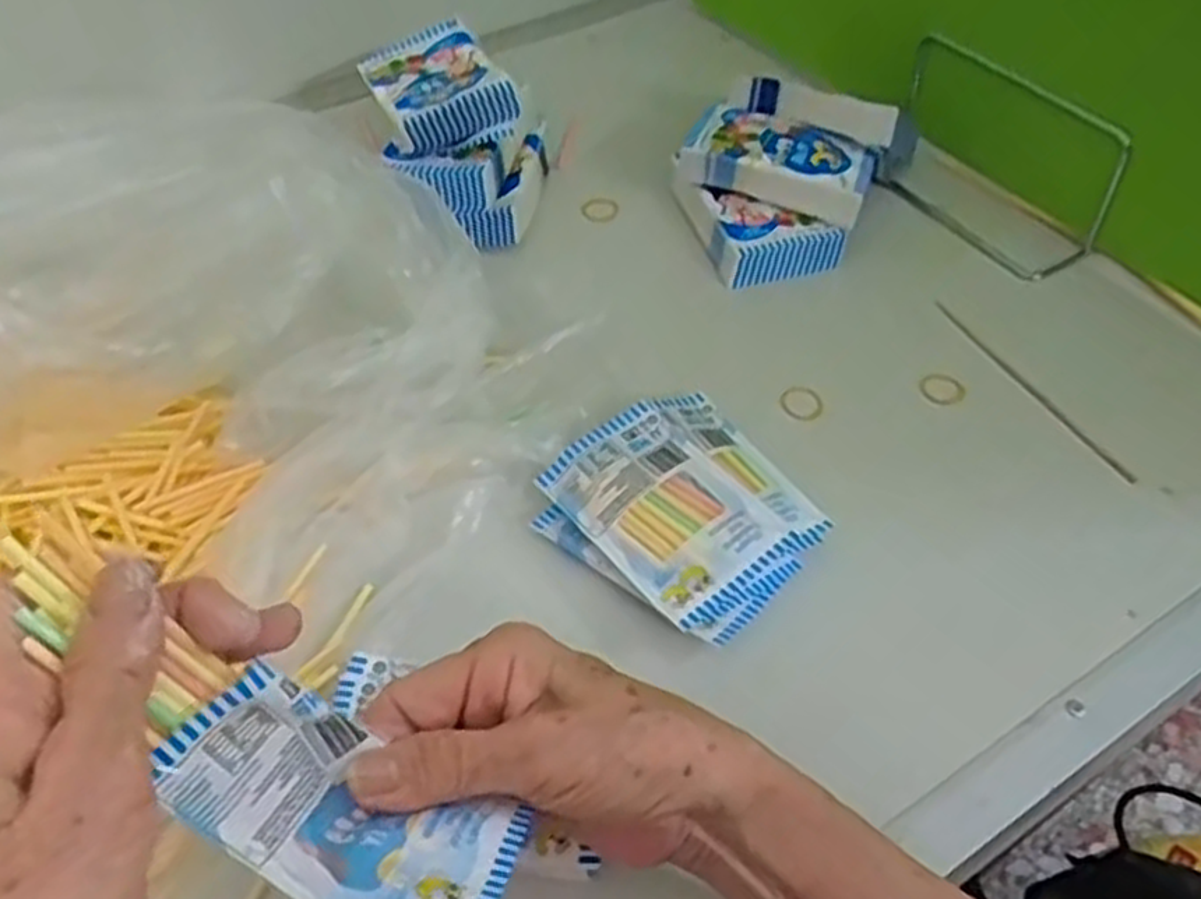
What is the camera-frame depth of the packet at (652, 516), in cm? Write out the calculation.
Edge pixels: (577, 439), (739, 607)
Real size across the view ≈ 10.3 cm
Size in pixels = √((739 - 577)² + (607 - 439)²) = 233 px
Focal length ≈ 1030 px
Depth = focal length × real size / size in pixels = 1030 × 10.3 / 233 = 45.5 cm
